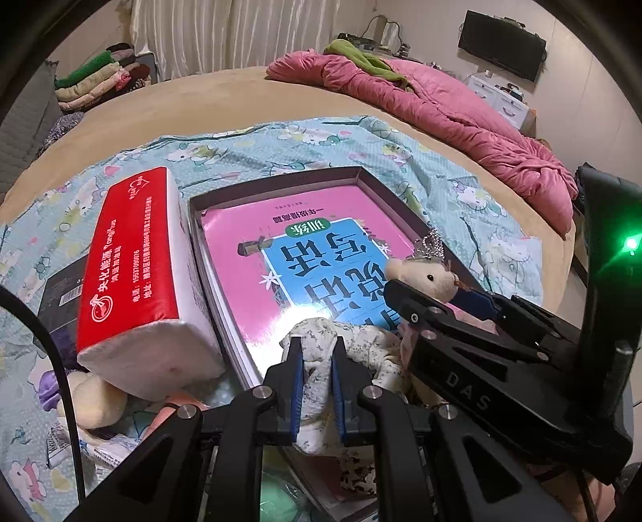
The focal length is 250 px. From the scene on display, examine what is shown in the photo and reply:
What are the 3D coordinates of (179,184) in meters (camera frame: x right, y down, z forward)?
(-0.197, -0.137, 0.292)

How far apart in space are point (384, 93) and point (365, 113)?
14.0 centimetres

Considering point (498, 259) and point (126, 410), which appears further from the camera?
point (498, 259)

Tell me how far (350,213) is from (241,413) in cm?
25.6

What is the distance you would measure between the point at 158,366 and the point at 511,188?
76.8 cm

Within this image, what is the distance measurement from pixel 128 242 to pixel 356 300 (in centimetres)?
18.2

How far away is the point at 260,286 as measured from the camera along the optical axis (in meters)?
0.21

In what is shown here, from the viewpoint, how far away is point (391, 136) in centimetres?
44.7

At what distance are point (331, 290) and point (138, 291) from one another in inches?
6.02

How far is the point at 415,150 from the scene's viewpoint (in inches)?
17.08

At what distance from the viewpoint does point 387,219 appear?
288 mm

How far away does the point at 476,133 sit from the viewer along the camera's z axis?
48.9 cm

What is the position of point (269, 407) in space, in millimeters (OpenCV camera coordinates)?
(-16, 41, 71)

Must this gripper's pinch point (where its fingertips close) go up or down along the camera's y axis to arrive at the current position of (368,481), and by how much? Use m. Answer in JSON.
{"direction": "down", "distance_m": 0.078}

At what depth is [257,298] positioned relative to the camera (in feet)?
0.65

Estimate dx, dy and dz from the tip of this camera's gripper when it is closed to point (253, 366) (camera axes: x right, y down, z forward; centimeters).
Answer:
(-4.7, 2.7, 3.7)

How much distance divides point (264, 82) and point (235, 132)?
24.95 inches

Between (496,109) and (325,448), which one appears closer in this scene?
(325,448)

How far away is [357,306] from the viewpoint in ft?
0.69

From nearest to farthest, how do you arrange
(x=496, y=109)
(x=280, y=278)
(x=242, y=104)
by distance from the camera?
(x=280, y=278), (x=242, y=104), (x=496, y=109)

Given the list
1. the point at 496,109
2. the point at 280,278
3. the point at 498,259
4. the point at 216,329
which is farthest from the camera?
the point at 496,109

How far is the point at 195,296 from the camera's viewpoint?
132 mm

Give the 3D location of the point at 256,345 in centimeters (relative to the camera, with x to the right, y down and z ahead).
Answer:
(-4.6, 4.8, 17.6)

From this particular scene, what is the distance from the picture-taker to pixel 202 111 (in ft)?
1.59

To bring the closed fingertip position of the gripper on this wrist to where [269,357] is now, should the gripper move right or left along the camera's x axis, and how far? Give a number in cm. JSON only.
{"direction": "left", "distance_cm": 3.6}

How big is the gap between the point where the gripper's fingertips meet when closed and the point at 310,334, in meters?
0.01

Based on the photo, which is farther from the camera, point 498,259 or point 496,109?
point 496,109
